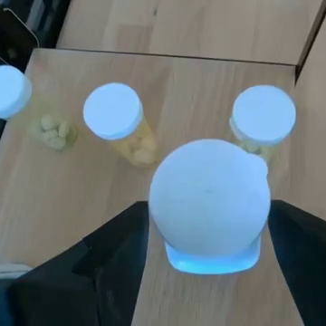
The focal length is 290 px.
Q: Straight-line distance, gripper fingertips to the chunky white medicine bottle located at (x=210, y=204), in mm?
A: Distance is 20 millimeters.
